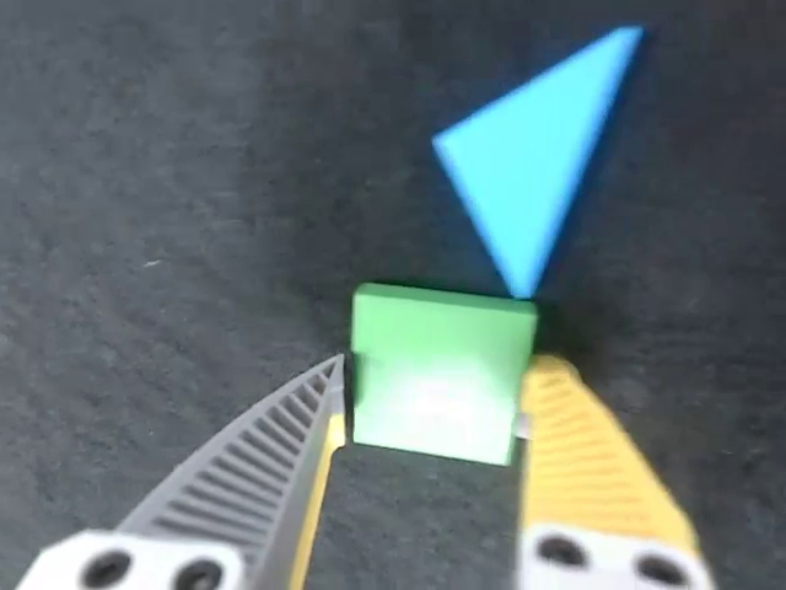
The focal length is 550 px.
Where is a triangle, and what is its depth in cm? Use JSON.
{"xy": [540, 161], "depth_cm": 10.4}
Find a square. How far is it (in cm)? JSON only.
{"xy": [441, 370], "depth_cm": 12.0}
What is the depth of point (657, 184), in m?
0.10
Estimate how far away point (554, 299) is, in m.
0.11
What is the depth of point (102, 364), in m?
0.15
